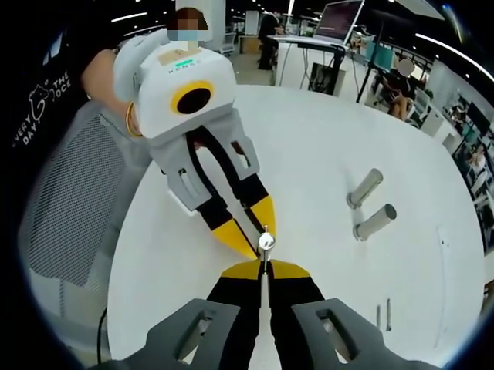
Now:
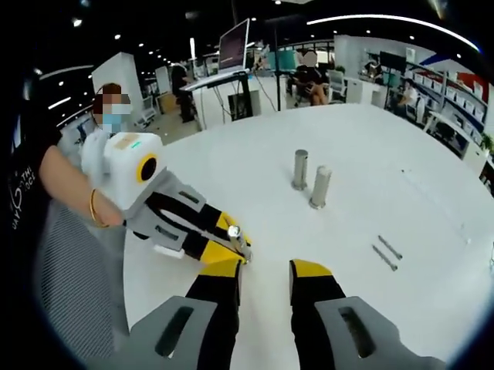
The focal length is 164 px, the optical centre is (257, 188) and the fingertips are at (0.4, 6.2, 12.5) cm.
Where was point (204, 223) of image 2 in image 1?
[240, 194]
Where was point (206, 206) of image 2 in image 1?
[254, 177]
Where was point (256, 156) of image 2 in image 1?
[325, 143]
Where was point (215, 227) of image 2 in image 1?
[249, 209]
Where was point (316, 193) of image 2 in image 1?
[367, 225]
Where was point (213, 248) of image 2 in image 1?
[232, 230]
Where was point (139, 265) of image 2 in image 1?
[151, 197]
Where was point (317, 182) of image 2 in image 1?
[376, 216]
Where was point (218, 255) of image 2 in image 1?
[236, 242]
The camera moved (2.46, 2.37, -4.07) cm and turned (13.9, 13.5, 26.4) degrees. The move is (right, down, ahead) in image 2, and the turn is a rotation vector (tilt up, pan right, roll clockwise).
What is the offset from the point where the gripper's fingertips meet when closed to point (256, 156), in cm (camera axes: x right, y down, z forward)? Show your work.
Match in image 1: (325, 143)
Lens distortion: too large to triangulate
Depth by eye ≈ 35.2 cm
Right of the camera = (x − centre x) × depth / focal length = (256 − 257) × 35.2 / 164 = -0.2 cm
Down from the camera = (y − centre y) × depth / focal length = (156 − 188) × 35.2 / 164 = -6.9 cm
From the fingertips = (right, down, depth) − fingertips = (-0.2, -6.9, 35.2) − (0.4, 6.2, 12.5) = (-0.6, -13.1, 22.7) cm
Between the fingers? no
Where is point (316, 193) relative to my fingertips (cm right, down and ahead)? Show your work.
Match in image 1: (367, 225)
Lens distortion: too large to triangulate
Depth by eye ≈ 21.9 cm
Right of the camera ≈ 8.2 cm
Down from the camera ≈ 0.8 cm
From the fingertips = (right, down, depth) − fingertips = (8.2, 0.8, 21.9) − (0.4, 6.2, 12.5) = (7.8, -5.4, 9.4) cm
Between the fingers? no
